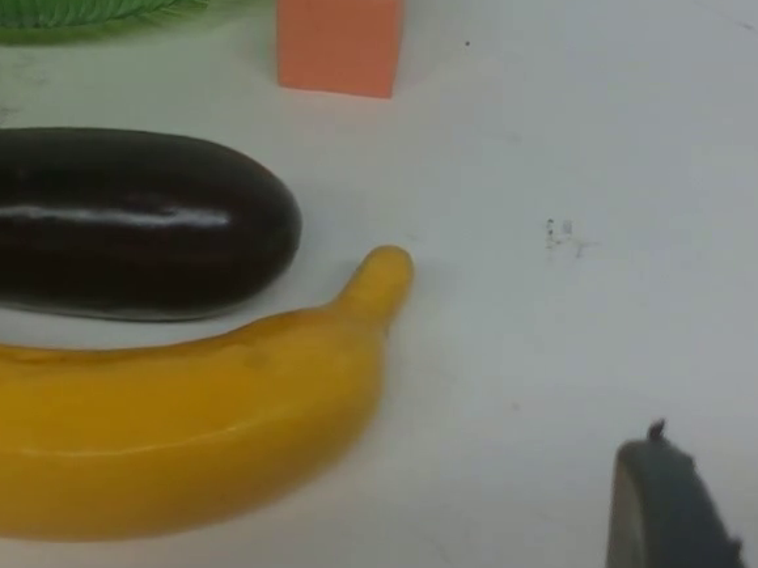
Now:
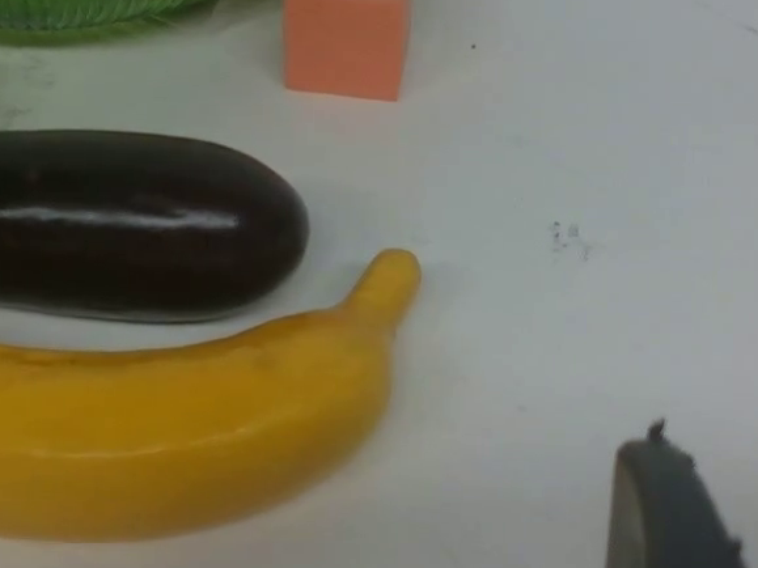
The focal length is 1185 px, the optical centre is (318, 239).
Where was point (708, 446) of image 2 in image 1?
[706, 446]
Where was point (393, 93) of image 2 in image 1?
[387, 90]
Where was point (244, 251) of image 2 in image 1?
[235, 249]
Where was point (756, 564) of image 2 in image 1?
[755, 565]
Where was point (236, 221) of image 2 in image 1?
[227, 219]
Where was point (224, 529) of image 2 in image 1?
[216, 527]
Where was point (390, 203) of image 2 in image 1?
[384, 200]
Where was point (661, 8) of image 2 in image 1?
[655, 5]
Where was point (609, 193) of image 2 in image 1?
[603, 189]
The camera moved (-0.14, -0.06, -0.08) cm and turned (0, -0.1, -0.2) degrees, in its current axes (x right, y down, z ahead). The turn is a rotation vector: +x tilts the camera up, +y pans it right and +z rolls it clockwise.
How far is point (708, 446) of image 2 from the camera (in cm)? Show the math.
Same point in image 1: (706, 446)
Lens distortion: small
Corrected for the turn = (706, 446) rotated by (0, 0.1, 0.2) degrees = (708, 447)
Disparity in y = 447 - 446 = 1 px, too small to triangulate
Depth by eye ≈ 26.9 cm
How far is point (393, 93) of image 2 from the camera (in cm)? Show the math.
Same point in image 1: (387, 90)
Lens distortion: small
Corrected for the turn = (387, 90) rotated by (0, 0.1, 0.2) degrees = (390, 90)
Disparity in x = 390 - 393 = -3 px, too small to triangulate
Depth by eye ≈ 35.5 cm
